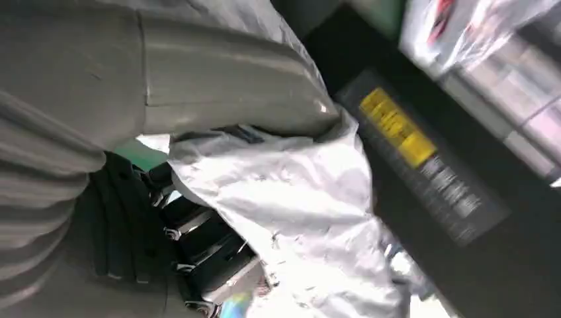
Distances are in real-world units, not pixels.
distance from the spot at (466, 125) to the spot at (526, 262) is roughly 14 cm
In camera coordinates, the spot at (466, 125) has a depth of 29 cm.
Comparing how far the spot at (385, 87) and the spot at (468, 254) are from the camera, the farther is the spot at (385, 87).
The spot at (437, 255) has a depth from the camera of 28 cm.
